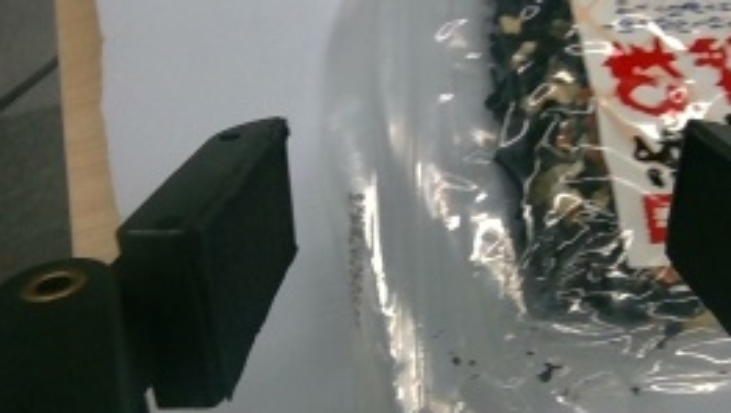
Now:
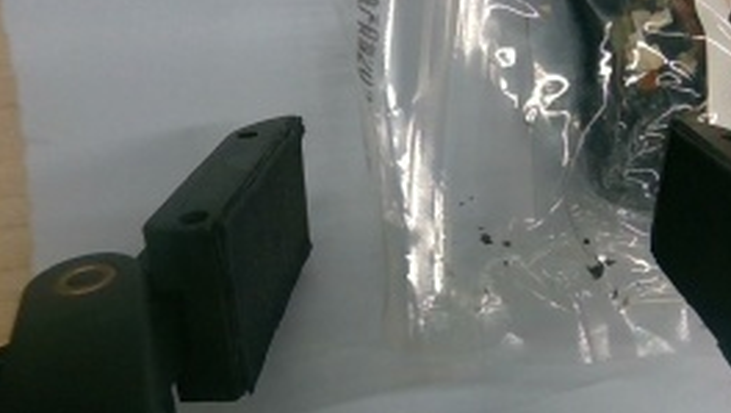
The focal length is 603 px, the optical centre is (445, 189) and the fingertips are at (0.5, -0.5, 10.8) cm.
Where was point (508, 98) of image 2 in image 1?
[456, 254]
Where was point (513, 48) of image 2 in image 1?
[457, 215]
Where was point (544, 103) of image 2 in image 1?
[483, 252]
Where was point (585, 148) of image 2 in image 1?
[521, 282]
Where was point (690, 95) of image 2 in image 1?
[605, 224]
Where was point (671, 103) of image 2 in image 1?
[590, 233]
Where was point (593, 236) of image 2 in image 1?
[537, 348]
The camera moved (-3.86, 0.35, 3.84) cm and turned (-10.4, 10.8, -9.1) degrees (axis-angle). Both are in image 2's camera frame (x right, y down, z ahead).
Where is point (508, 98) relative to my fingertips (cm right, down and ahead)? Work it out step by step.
In image 1: (456, 254)
Lens distortion: small
Without the rotation = (456, 254) rotated by (10.4, -10.8, 9.1) degrees = (340, 136)
Disparity in x = 340 - 508 = -168 px
Pixels from centre = 340 - 445 = -105 px
Depth = (focal length * move right - pixels from centre * move ahead) / disparity = (603 * (-3.86) - (-105) * 3.84) / (-168) = (-2327.58 - (-403.2)) / (-168) = -1924.38 / (-168) = 11.5 cm
Right of the camera = (x - centre x) * depth / focal length = (508 - 445) * 11.5 / 603 = 1.2 cm
Down from the camera = (y - centre y) * depth / focal length = (98 - 189) * 11.5 / 603 = -1.7 cm
From the fingertips = (right, down, depth) - fingertips = (1.2, -1.7, 11.5) - (0.5, -0.5, 10.8) = (0.7, -1.2, 0.7) cm
If I closed now, would that point be between the fingertips? maybe
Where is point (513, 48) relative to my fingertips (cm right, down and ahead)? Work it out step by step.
In image 1: (457, 215)
Lens distortion: small
Without the rotation = (457, 215) rotated by (10.4, -10.8, 9.1) degrees = (347, 97)
Disparity in x = 347 - 513 = -166 px
Pixels from centre = 347 - 445 = -98 px
Depth = (focal length * move right - pixels from centre * move ahead) / disparity = (603 * (-3.86) - (-98) * 3.84) / (-166) = (-2327.58 - (-376.32)) / (-166) = -1951.26 / (-166) = 11.8 cm
Right of the camera = (x - centre x) * depth / focal length = (513 - 445) * 11.8 / 603 = 1.3 cm
Down from the camera = (y - centre y) * depth / focal length = (48 - 189) * 11.8 / 603 = -2.8 cm
From the fingertips = (right, down, depth) - fingertips = (1.3, -2.8, 11.8) - (0.5, -0.5, 10.8) = (0.8, -2.3, 1.0) cm
If I closed now, would that point be between the fingertips? no
